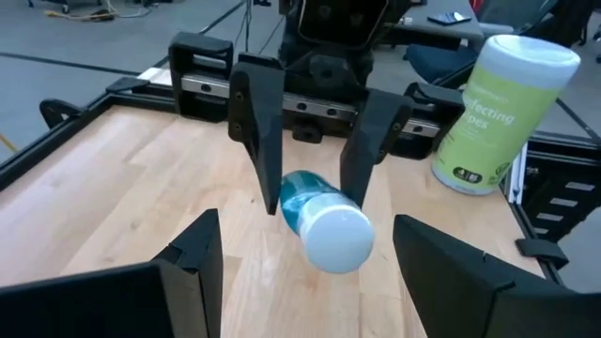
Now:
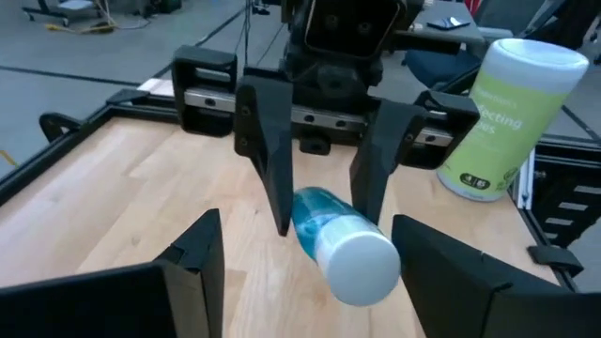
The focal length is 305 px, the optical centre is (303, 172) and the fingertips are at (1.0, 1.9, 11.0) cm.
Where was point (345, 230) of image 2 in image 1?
[326, 203]
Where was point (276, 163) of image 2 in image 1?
[267, 147]
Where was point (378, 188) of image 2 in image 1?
[364, 173]
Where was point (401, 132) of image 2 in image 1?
[388, 121]
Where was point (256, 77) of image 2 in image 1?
[250, 64]
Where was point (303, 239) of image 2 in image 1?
[288, 214]
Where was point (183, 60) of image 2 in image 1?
[180, 46]
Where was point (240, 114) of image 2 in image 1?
[234, 99]
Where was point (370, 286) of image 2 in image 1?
[345, 257]
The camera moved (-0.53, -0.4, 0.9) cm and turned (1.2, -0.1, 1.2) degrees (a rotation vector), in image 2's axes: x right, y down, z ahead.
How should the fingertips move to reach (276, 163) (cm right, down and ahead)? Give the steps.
Same point in image 1: (267, 147)
Lens distortion: small
Corrected for the turn = (267, 147) rotated by (-1.2, 0.1, -1.2) degrees = (267, 154)
Shift in x = 267 − 276 = -9 px, too small to triangulate
Estimated depth ≈ 15.0 cm
Right of the camera = (x − centre x) × depth ÷ focal length = (276 − 303) × 15.0 ÷ 305 = -1.3 cm
Down from the camera = (y − centre y) × depth ÷ focal length = (163 − 172) × 15.0 ÷ 305 = -0.4 cm
From the fingertips = (right, down, depth) − fingertips = (-1.3, -0.4, 15.0) − (1.0, 1.9, 11.0) = (-2.3, -2.3, 4.0) cm
Is that point where the fingertips would close? no
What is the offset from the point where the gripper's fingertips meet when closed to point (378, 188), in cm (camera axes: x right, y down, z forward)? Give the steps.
Same point in image 1: (364, 173)
Lens distortion: small
Corrected for the turn = (364, 173) rotated by (-1.2, 0.1, -1.2) degrees = (365, 178)
Shift in x = 365 − 378 = -13 px
Pixels from centre = 365 − 303 = 62 px
Depth = (focal length × move right − pixels from centre × move ahead) ÷ shift = (305 × (-0.53) − 62 × 0.9) ÷ (-13) = (-161.65 − 55.8) ÷ (-13) = -217.45 ÷ (-13) = 16.7 cm
Right of the camera = (x − centre x) × depth ÷ focal length = (378 − 303) × 16.7 ÷ 305 = 4.1 cm
Down from the camera = (y − centre y) × depth ÷ focal length = (188 − 172) × 16.7 ÷ 305 = 0.9 cm
From the fingertips = (right, down, depth) − fingertips = (4.1, 0.9, 16.7) − (1.0, 1.9, 11.0) = (3.1, -1.0, 5.7) cm
Is that point where the fingertips would close? no
